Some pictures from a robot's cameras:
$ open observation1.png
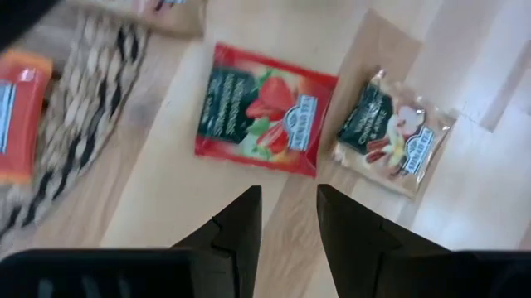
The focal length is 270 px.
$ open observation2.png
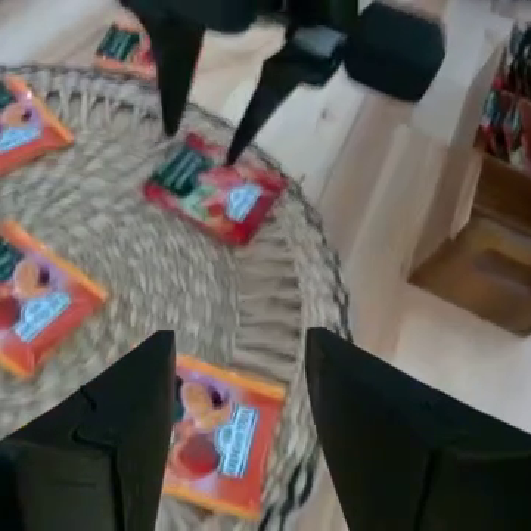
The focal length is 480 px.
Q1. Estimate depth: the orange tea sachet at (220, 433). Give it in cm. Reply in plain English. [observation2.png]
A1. Somewhere near 22.5 cm.

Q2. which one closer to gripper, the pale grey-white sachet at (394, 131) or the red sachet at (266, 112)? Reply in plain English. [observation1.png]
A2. Closer one's the red sachet.

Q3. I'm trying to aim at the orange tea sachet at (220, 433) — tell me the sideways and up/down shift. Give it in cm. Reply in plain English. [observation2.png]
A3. 0.1 cm left and 9.4 cm down should do it.

